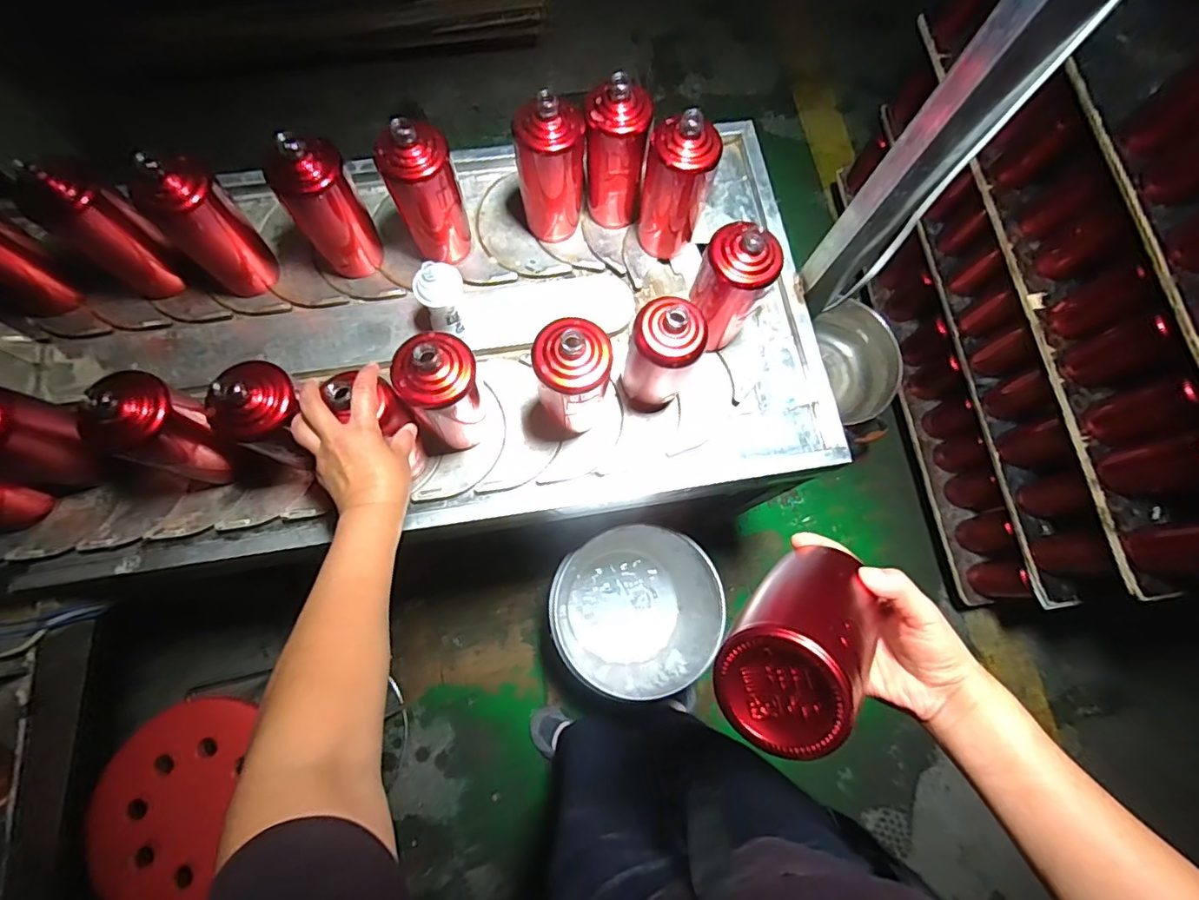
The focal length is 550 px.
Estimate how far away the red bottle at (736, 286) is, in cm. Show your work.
Edges: (780, 245), (705, 350)
Real size ≈ 15.5 cm
Size in pixels = √((780 − 705)² + (350 − 245)²) = 129 px
Depth = focal length × real size ÷ size in pixels = 550 × 15.5 ÷ 129 = 66.1 cm
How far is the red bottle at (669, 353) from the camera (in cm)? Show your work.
Edges: (679, 297), (650, 411)
Real size ≈ 13.8 cm
Size in pixels = √((679 − 650)² + (411 − 297)²) = 118 px
Depth = focal length × real size ÷ size in pixels = 550 × 13.8 ÷ 118 = 64.3 cm
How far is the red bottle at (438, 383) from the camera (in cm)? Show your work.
Edges: (450, 334), (451, 449)
Real size ≈ 12.9 cm
Size in pixels = √((451 − 450)² + (449 − 334)²) = 115 px
Depth = focal length × real size ÷ size in pixels = 550 × 12.9 ÷ 115 = 61.7 cm
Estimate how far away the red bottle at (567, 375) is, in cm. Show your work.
Edges: (573, 317), (573, 433)
Real size ≈ 13.4 cm
Size in pixels = 433 − 317 = 116 px
Depth = focal length × real size ÷ size in pixels = 550 × 13.4 ÷ 116 = 63.5 cm
